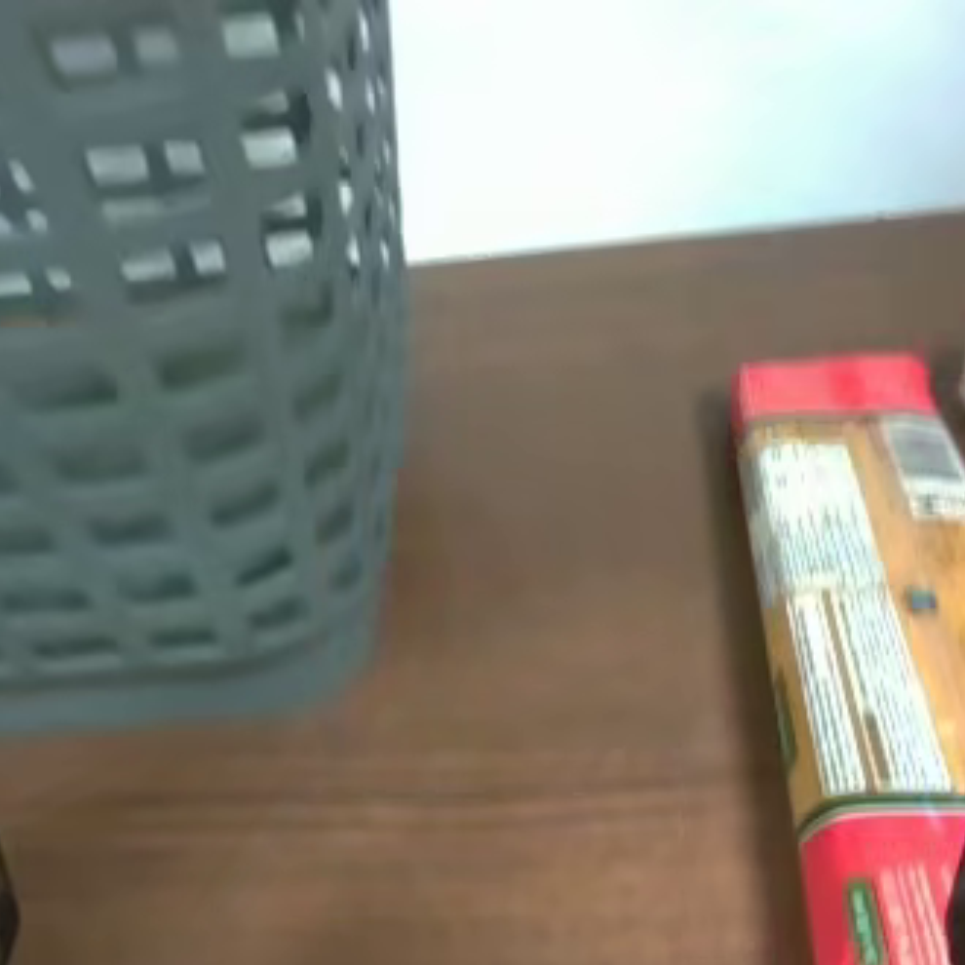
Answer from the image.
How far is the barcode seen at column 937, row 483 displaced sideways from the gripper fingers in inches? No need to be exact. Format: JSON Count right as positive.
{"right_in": 6}
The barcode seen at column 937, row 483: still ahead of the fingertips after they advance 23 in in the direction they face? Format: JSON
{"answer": false}
